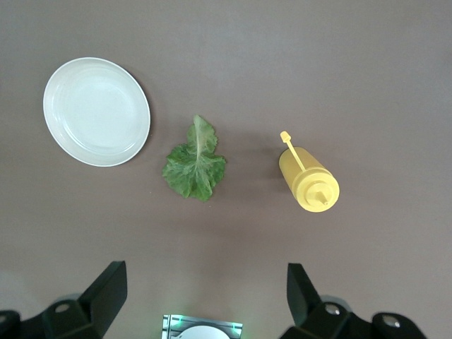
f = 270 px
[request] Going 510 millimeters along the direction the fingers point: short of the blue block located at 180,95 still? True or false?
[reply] I don't see a blue block.
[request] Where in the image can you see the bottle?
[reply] 311,180
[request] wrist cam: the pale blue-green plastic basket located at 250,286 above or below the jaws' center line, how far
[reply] I don't see the pale blue-green plastic basket anywhere in the frame.
